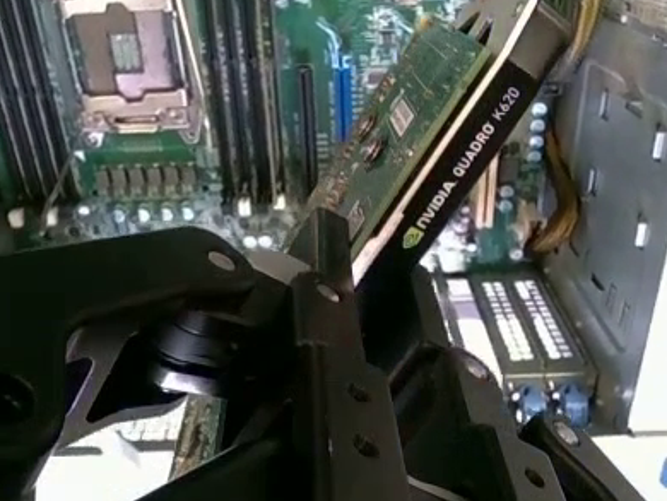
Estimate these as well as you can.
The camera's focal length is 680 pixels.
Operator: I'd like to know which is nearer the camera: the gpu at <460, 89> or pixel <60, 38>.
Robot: gpu at <460, 89>
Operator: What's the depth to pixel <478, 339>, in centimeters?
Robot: 36.4
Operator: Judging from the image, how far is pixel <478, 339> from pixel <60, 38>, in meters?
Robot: 0.275
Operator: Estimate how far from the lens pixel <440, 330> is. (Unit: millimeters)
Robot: 132
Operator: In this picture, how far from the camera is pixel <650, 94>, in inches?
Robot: 10.9
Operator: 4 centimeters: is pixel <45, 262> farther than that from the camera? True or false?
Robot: True
